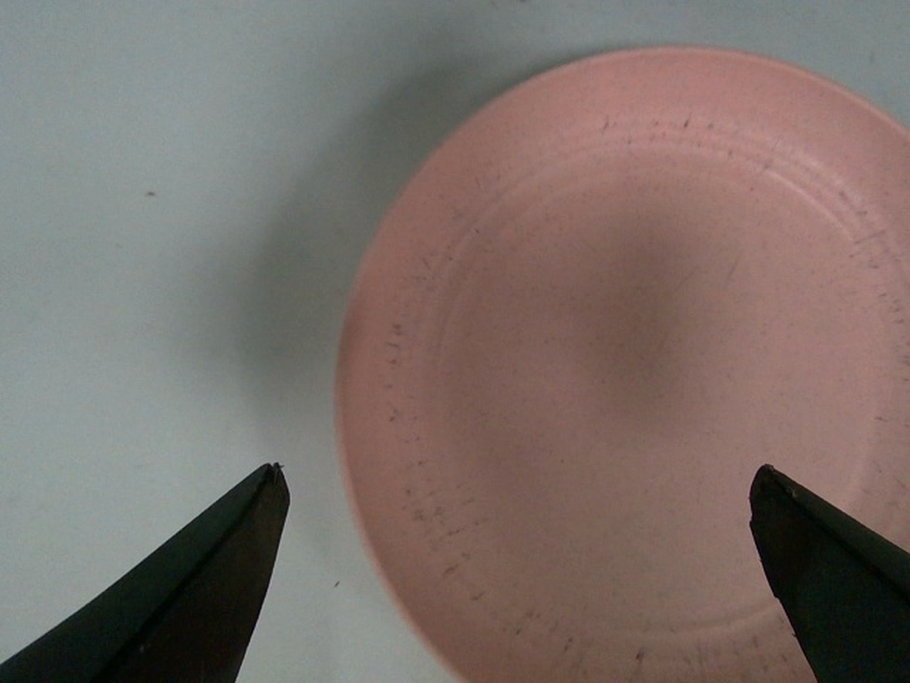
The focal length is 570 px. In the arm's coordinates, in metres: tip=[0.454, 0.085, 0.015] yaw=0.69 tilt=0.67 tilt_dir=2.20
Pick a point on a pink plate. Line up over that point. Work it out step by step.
Pink plate: at (630, 298)
Spot straight below the gripper: (466, 452)
Error right in the picture ≈ 0.057 m
Error up in the picture ≈ 0.053 m
Picture right, in the arm's axes = (cos(yaw), sin(yaw)) = (cos(0.69), sin(0.69)) = (0.771, 0.637)
Picture up, in the arm's axes = (-sin(yaw), cos(yaw)) = (-0.637, 0.771)
Move = error right × picture right + error up × picture up = 0.057 × (0.771, 0.637) + 0.053 × (-0.637, 0.771) = (0.010, 0.077) m
Target = tip + move = (0.454, 0.085) + (0.010, 0.077) = (0.464, 0.162) m
Length of the move = √(0.010² + 0.077²) = 0.078 m
Lined up before moving (within 0.02 m)? 0.078 ≥ 0.02, so no
